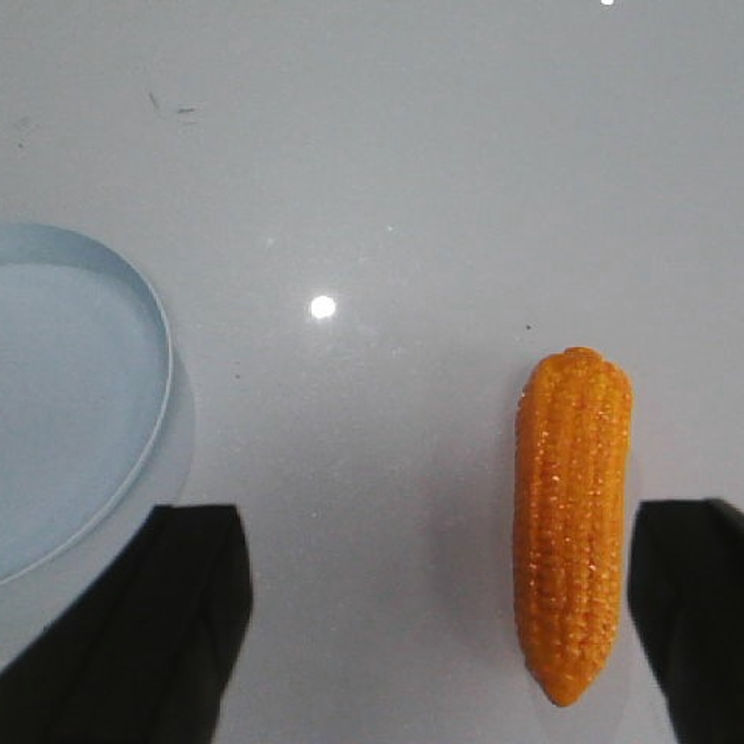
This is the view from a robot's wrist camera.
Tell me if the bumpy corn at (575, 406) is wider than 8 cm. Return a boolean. False
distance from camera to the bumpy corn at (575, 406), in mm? 304
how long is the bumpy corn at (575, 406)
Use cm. 13.5
